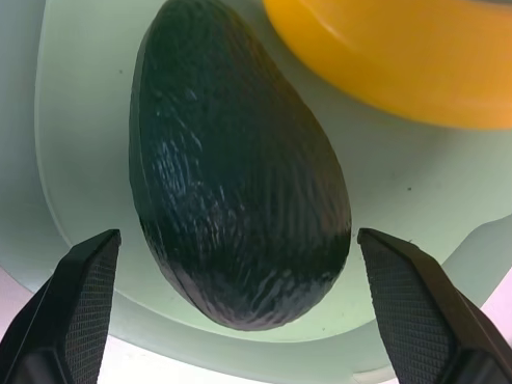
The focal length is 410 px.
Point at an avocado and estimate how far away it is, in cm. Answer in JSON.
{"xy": [237, 158], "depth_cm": 9.7}
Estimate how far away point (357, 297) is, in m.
0.16
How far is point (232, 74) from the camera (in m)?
0.10
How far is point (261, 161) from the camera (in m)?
0.10
